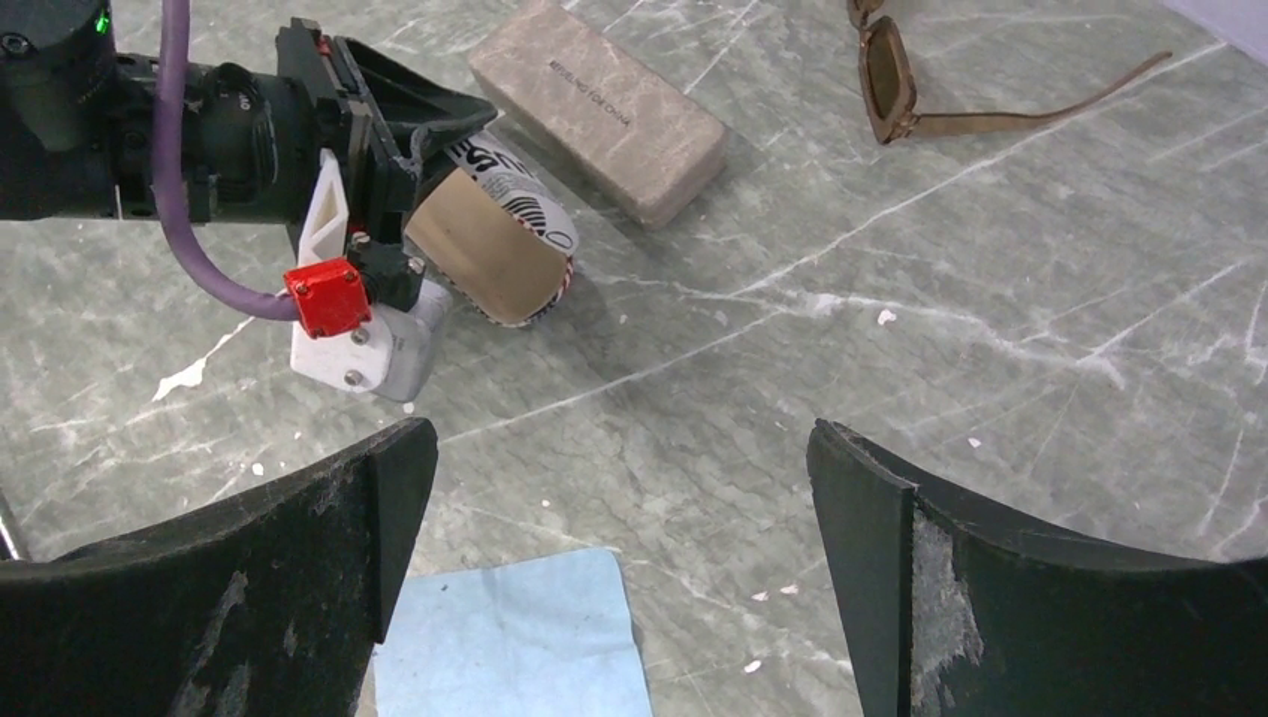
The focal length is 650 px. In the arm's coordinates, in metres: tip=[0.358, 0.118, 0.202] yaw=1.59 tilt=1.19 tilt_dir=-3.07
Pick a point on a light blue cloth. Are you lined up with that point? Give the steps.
Light blue cloth: pixel (509, 646)
Spot straight below the gripper: (688, 507)
Error right in the picture ≈ -0.091 m
Error up in the picture ≈ -0.066 m
Picture right, in the arm's axes = (cos(yaw), sin(yaw)) = (cos(1.59), sin(1.59)) = (-0.019, 1.000)
Picture up, in the arm's axes = (-sin(yaw), cos(yaw)) = (-1.000, -0.019)
Move = error right × picture right + error up × picture up = -0.091 × (-0.019, 1.000) + (-0.066) × (-1.000, -0.019) = (0.068, -0.090) m
Goal = tip + move = (0.358, 0.118) + (0.068, -0.090) = (0.426, 0.028) m
Length of the move = √(0.068² + (-0.090)²) = 0.113 m
Lined up (within 0.02 m)? 0.113 ≥ 0.02, so no
